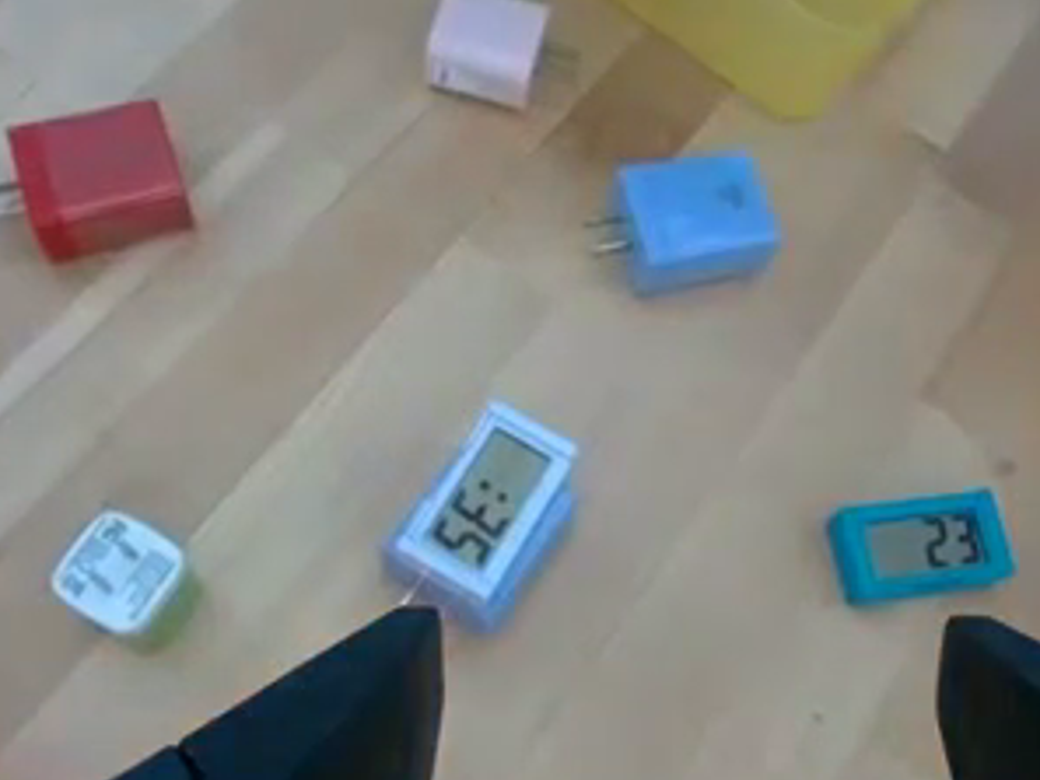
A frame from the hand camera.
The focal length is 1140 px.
> From the blue plug at (691, 218), in which camera directions and by how much does the teal clock at (929, 543) lie? Left/right, up/down, forward/back please.
Right: 0.087 m, down: 0.125 m and back: 0.017 m
> To get to the blue plug at (691, 218) in this view, which way must the white clock at (488, 508) slide, left or right?
Right
> Would the gripper, opening to 0.08 m, be too small for the teal clock at (929, 543)?
No
> Pretend the robot grabs the teal clock at (929, 543) and brings it to the red plug at (99, 180). Does the gripper carry it left or right in the frame?
Left
> With fingers that open to 0.1 m, is the blue plug at (691, 218) narrow enough for the gripper to close around it?
Yes
